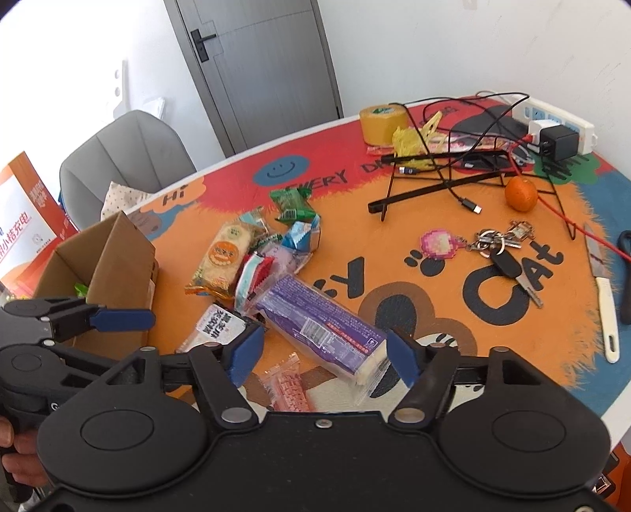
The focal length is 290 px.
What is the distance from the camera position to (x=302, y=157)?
48.1cm

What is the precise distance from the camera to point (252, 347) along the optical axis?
0.369 feet

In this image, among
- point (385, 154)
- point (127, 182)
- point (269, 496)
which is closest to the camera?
point (269, 496)

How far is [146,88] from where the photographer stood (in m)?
1.376

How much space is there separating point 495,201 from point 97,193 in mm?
1082

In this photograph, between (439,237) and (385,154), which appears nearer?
(439,237)

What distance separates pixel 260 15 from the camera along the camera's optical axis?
4.280 feet

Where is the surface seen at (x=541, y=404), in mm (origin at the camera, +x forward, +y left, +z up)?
(50, -52, -35)

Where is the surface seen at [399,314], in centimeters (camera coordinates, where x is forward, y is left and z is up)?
(24.9, -6.6, -4.8)

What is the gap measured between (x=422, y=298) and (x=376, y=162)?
249 mm

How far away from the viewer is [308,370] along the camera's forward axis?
23.3 centimetres

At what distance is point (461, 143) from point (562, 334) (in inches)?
12.59

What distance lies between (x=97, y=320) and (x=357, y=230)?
27.4cm

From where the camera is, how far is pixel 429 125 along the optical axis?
0.361 metres

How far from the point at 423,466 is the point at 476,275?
251 mm

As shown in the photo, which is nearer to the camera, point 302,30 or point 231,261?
point 231,261

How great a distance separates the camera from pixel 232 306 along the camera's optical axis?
27.8cm

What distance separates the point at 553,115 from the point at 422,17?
0.626m

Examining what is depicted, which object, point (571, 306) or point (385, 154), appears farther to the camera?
point (385, 154)

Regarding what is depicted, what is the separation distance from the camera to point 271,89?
5.533 feet

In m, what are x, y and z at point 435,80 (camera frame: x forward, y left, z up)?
(0.802, -0.371, 0.600)

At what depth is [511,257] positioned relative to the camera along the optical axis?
250mm

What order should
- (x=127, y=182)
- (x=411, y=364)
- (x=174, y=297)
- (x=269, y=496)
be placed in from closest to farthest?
1. (x=269, y=496)
2. (x=411, y=364)
3. (x=174, y=297)
4. (x=127, y=182)
